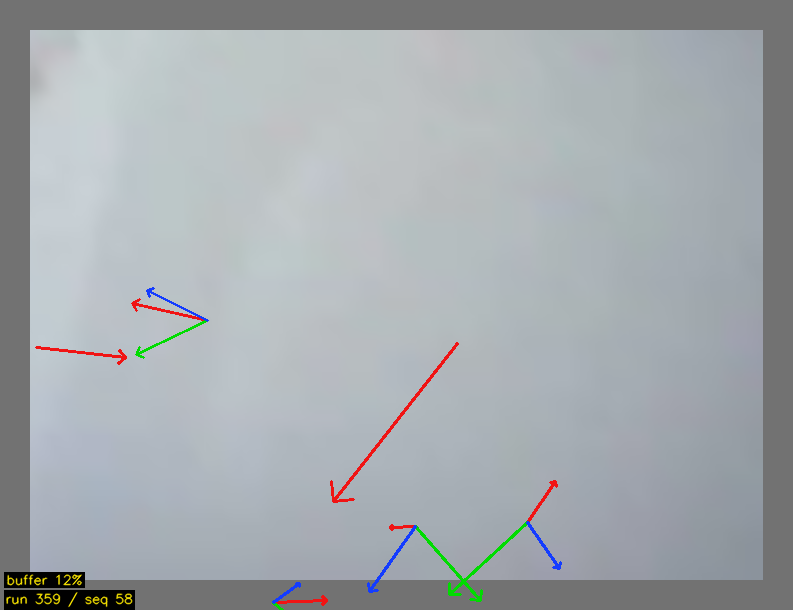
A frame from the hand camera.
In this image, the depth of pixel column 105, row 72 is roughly 22 centimetres.
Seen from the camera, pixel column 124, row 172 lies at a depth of 23 centimetres.
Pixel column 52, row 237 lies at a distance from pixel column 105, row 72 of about 4 centimetres.
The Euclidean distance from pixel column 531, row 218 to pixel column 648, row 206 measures 3 centimetres.
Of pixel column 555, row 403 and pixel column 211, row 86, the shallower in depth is pixel column 211, row 86.
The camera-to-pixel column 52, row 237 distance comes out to 23 centimetres.
